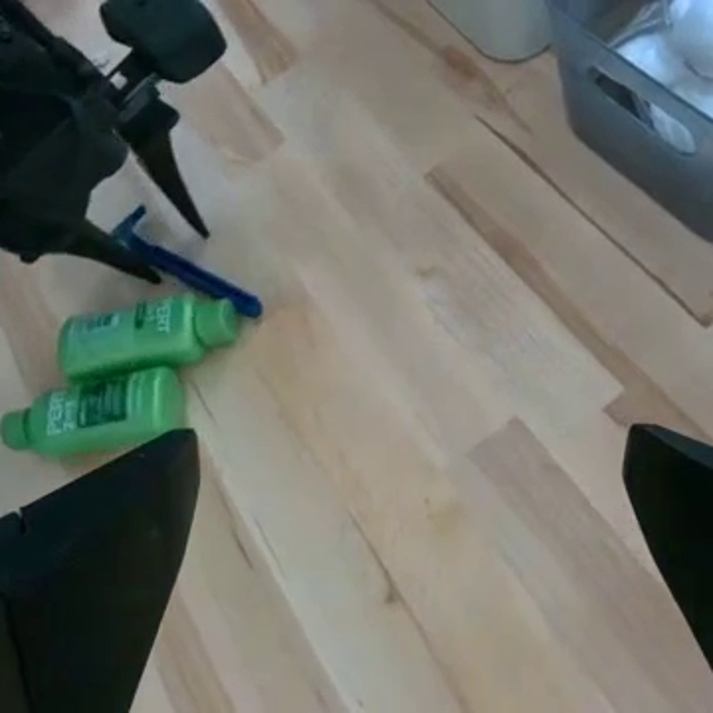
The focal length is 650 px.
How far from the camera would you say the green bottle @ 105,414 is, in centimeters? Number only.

32.3

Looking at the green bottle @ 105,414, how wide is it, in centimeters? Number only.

3.7

